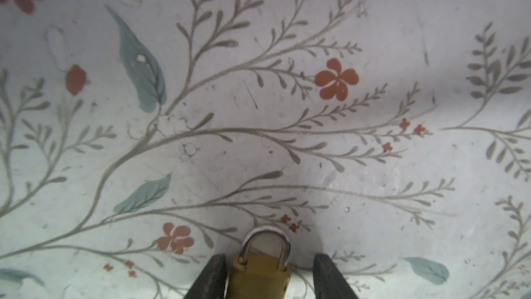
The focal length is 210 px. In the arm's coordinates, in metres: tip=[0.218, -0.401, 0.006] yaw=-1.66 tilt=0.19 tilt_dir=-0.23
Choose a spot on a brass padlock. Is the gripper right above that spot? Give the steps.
Brass padlock: at (259, 276)
Spot straight below the gripper: (268, 267)
Gap right in the image: about -0.003 m
Gap up in the image: about 0.002 m
Image right, in the arm's axes = (cos(yaw), sin(yaw)) = (cos(-1.66), sin(-1.66)) = (-0.089, -0.996)
Image up, in the arm's axes = (-sin(yaw), cos(yaw)) = (0.996, -0.089)
Move = gap right * image right + gap up * image up = -0.003 * (-0.089, -0.996) + 0.002 * (0.996, -0.089) = (0.002, 0.003) m
Goal = tip + move = (0.218, -0.401) + (0.002, 0.003) = (0.220, -0.398) m
Distance to move = sqrt(0.002^2 + 0.003^2) = 0.004 m
Lined up (within 0.02 m)? 0.004 < 0.02, so yes
